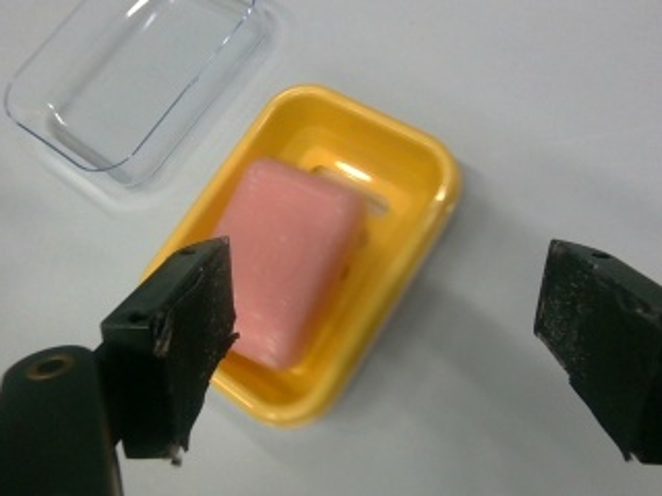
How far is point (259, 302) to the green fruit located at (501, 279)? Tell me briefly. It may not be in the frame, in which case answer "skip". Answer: skip
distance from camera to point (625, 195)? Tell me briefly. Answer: In this image, the depth of point (625, 195) is roughly 198 mm.
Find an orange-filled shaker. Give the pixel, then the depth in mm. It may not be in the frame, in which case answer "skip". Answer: skip
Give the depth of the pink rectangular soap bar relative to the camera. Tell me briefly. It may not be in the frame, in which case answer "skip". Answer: In this image, the depth of the pink rectangular soap bar is roughly 172 mm.
